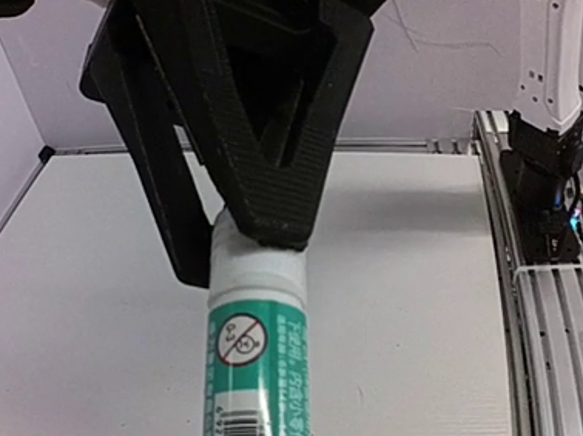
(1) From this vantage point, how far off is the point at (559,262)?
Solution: Approximately 22.0in
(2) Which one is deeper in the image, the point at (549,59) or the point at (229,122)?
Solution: The point at (549,59)
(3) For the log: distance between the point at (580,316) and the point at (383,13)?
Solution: Approximately 18.0in
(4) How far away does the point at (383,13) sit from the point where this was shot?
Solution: Approximately 26.4in
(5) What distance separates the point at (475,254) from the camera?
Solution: Approximately 23.6in
